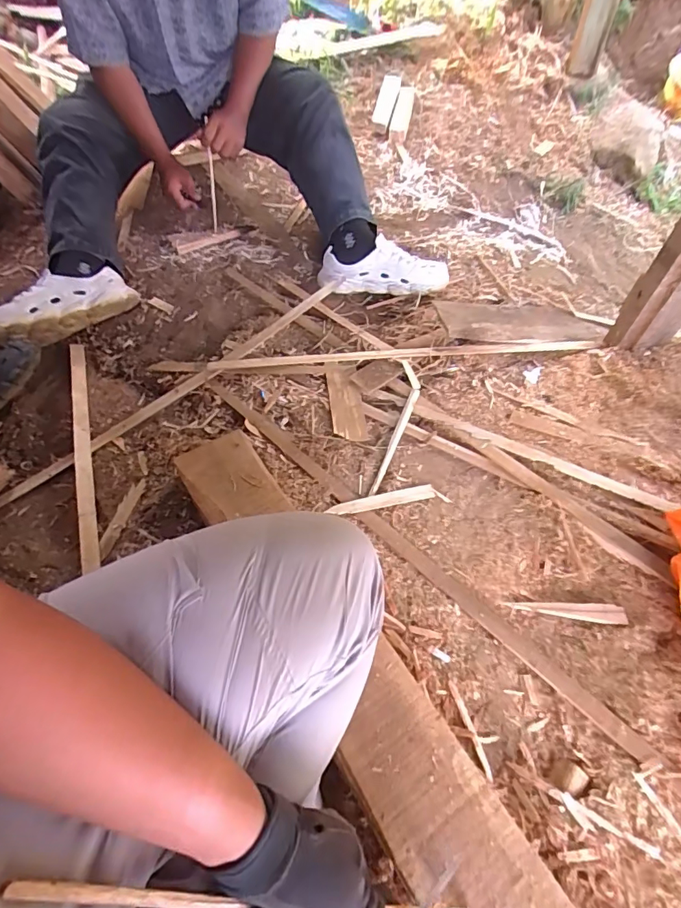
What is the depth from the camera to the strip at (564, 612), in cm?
65.1
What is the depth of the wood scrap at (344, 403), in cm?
84.8
